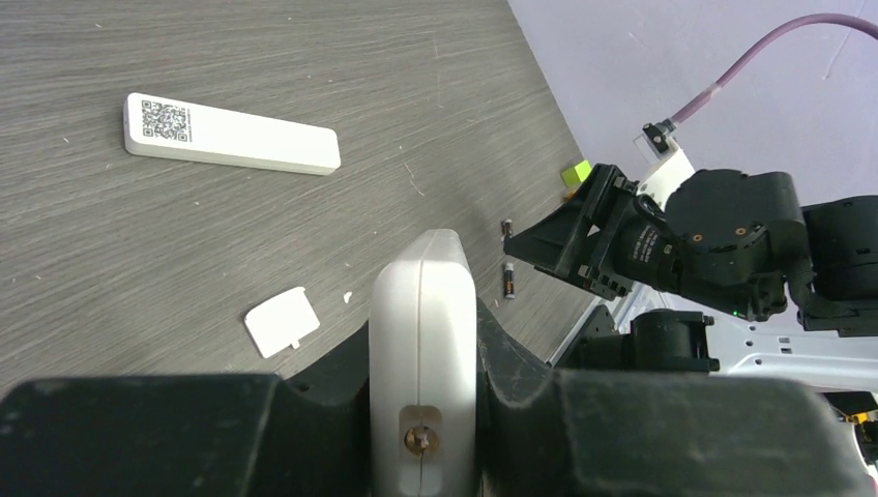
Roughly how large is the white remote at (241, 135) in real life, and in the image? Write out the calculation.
Actual size: about 14.8 cm
Edges: (124, 122), (337, 147)
Size in the image = sqrt((337 - 124)^2 + (147 - 122)^2) = 214 px
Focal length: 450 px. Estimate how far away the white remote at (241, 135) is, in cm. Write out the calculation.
Depth = focal length * actual size / size in the image = 450 * 14.8 / 214 = 31.1 cm
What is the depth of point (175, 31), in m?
0.332
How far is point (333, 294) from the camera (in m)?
0.362
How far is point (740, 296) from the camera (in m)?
0.304
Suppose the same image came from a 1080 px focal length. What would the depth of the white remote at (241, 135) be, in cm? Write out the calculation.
Depth = focal length * actual size / size in the image = 1080 * 14.8 / 214 = 74.7 cm
